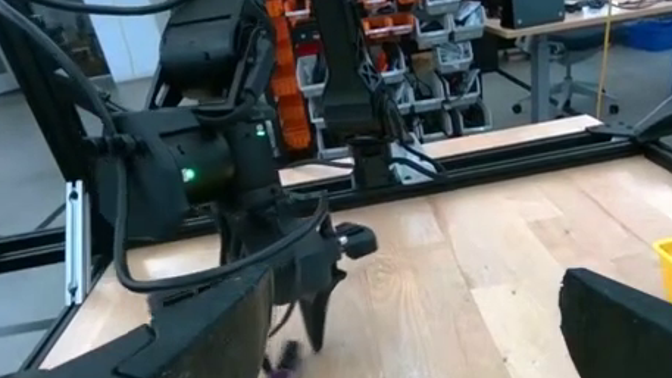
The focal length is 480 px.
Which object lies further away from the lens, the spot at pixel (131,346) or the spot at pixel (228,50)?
The spot at pixel (228,50).
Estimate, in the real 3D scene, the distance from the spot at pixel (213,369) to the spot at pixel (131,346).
Approx. 1.4cm.
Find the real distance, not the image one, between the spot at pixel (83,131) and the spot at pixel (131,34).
Approx. 514.1cm.
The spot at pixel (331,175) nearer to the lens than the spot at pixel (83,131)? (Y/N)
N.
